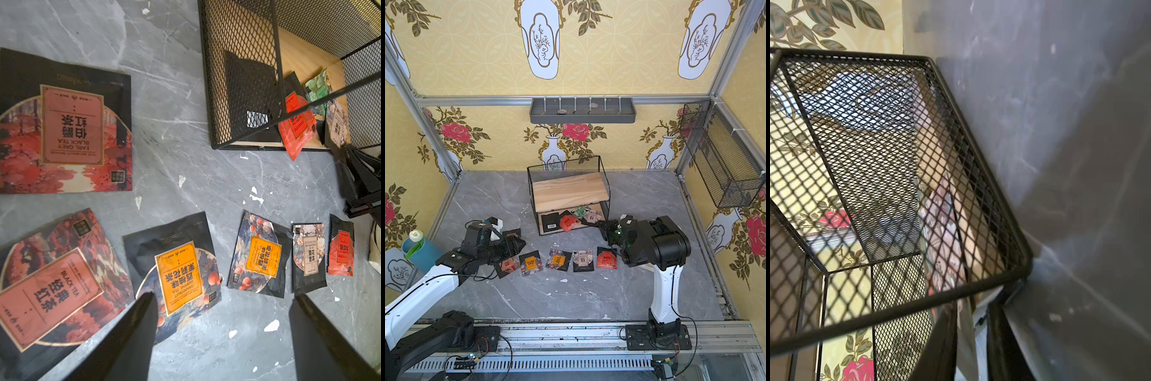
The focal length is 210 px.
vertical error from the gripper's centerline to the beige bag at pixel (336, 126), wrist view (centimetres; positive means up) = 1.0
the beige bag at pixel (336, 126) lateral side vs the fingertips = right
